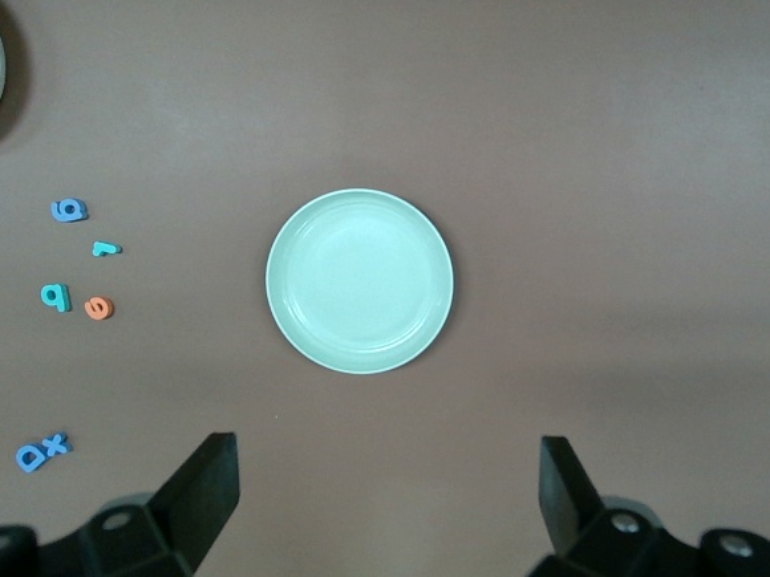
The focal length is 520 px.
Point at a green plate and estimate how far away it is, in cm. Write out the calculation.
Location: (359, 271)
Edges: (266, 281), (452, 281)
Apparent span = 452 - 266 = 186 px
Real span ~ 19.8 cm
Depth = focal length * real span / apparent span = 520 * 19.8 / 186 = 55.4 cm
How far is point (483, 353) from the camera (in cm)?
57.8
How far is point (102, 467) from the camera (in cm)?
61.0
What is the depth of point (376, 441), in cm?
59.5
